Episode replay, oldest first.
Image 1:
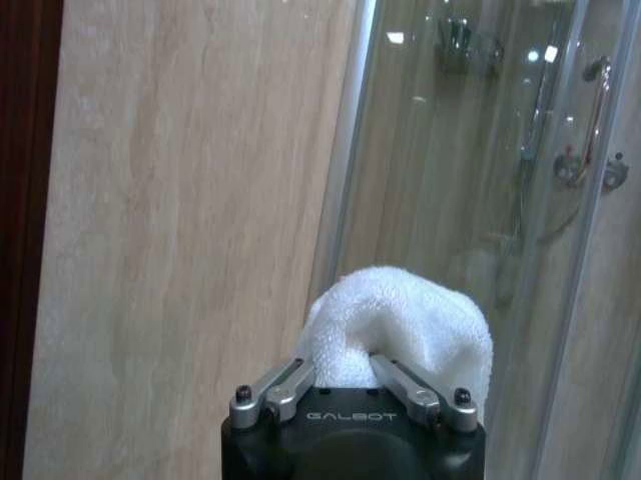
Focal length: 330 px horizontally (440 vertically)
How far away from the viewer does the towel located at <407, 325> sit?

15.0 cm

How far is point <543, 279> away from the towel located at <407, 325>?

51.3 cm

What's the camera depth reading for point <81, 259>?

32.0 cm

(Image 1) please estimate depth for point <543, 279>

54.5 cm

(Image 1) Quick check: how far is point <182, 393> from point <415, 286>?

42.4 cm

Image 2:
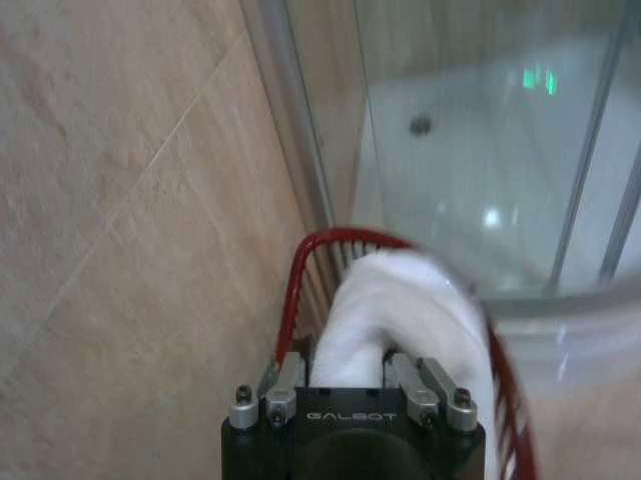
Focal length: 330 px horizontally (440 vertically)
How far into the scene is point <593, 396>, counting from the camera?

60.8 cm

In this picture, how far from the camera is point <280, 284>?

43.6 cm

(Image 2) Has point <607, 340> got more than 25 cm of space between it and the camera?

yes

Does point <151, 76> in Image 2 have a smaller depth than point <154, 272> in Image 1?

yes

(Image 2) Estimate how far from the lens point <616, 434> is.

57.4 cm

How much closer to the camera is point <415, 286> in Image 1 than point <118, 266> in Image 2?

5.1 cm

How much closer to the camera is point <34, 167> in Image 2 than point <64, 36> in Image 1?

11.2 cm

